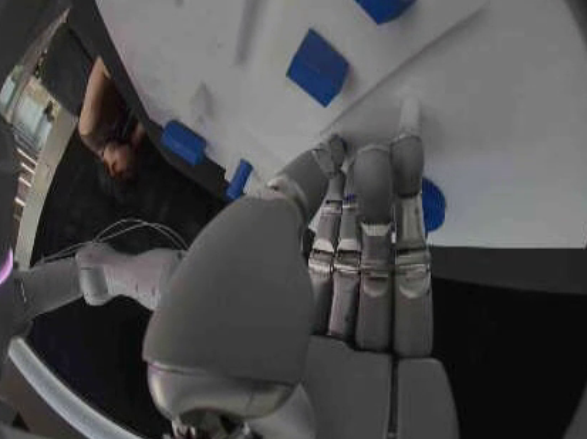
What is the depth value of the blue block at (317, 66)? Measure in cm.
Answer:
6.2 centimetres
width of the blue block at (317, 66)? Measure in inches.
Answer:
0.8 inches
